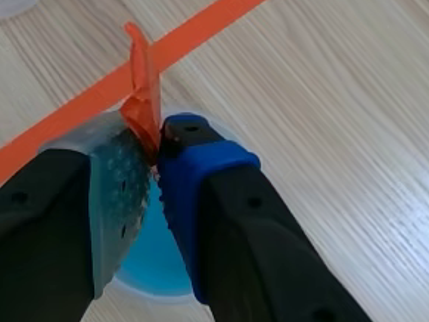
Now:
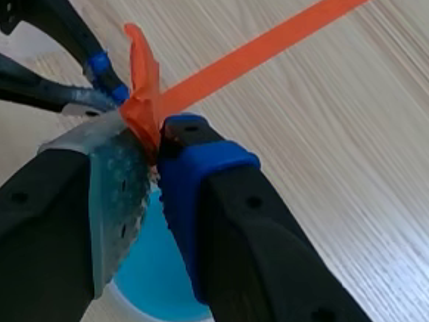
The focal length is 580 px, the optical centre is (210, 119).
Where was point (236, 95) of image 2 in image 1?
[229, 43]
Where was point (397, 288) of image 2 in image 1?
[416, 241]
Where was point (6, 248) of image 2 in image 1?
on the gripper
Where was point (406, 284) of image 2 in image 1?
[425, 236]
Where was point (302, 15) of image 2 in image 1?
out of view
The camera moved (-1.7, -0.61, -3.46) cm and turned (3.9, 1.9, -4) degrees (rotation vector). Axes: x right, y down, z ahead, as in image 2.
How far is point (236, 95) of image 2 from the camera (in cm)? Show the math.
In image 1: (229, 43)
Lens distortion: small
With the camera's turn undone = (229, 43) rotated by (-3.9, -1.9, 4) degrees = (214, 84)
Shift in x = 214 − 236 = -22 px
Pixels from centre = 214 − 210 = 4 px
Depth = (focal length × move right − pixels from centre × move ahead) / shift = (580 × (-1.7) − 4 × (-3.46)) / (-22) = (-986 − (-13.84)) / (-22) = -972.16 / (-22) = 44.2 cm
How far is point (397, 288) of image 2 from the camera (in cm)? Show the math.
In image 1: (416, 241)
Lens distortion: small
With the camera's turn undone = (416, 241) rotated by (-3.9, -1.9, 4) degrees = (388, 295)
Shift in x = 388 − 397 = -9 px, too small to triangulate
Depth ≈ 39.6 cm
